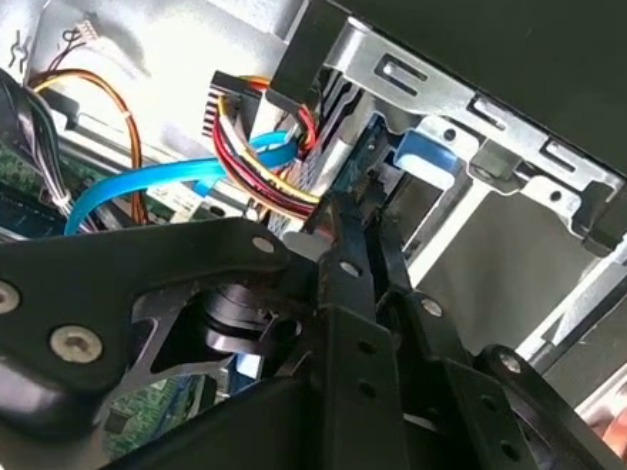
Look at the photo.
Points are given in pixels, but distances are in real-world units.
### Distance from the spot at pixel 463,274 to the spot at pixel 559,201?
123 millimeters.

### Give me the depth of the spot at pixel 620,134.
132 millimeters.

### How far does the spot at pixel 223,348 lie from the point of view of this shot?
107 millimeters.

### I want to know how far the spot at pixel 559,201 is from the camera.
157 millimeters.

### From where this photo was taken, how far away is the spot at pixel 29,406?
64 millimeters.

### what depth is the spot at pixel 463,274 at
277 millimeters.

